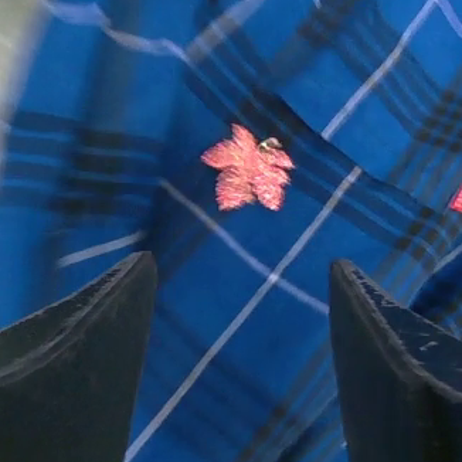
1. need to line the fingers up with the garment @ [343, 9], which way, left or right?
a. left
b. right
b.
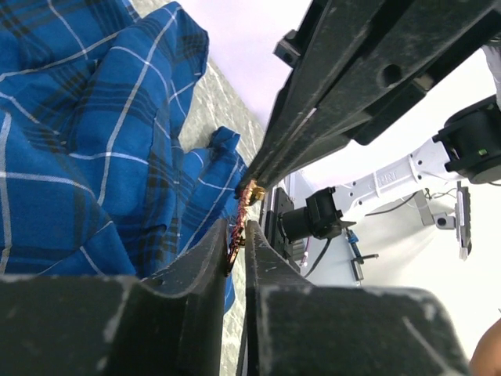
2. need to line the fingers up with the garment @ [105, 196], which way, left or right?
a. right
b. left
b.
